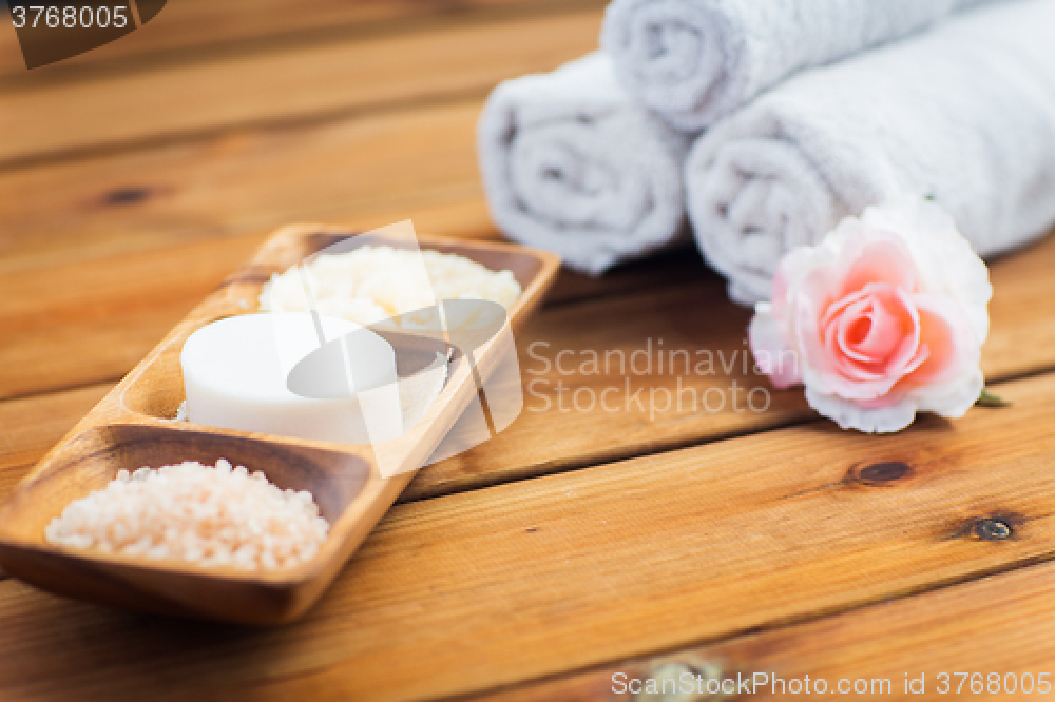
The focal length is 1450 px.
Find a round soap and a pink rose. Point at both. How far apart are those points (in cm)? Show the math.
Round soap: pixel (262, 378), depth: about 44.8 cm
Pink rose: pixel (878, 319), depth: about 47.1 cm
Gap in the image plane: about 19.7 cm
Depth gap = 47.1 - 44.8 = 2.3 cm
Straight-line distance = sqrt(gap in the image plane^2 + depth gap^2) = sqrt(19.7^2 + 2.3^2) = 19.8 cm
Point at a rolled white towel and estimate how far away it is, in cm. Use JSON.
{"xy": [581, 167], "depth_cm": 59.6}
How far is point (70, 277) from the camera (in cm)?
61.7
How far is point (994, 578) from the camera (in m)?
0.42
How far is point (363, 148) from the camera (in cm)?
75.7
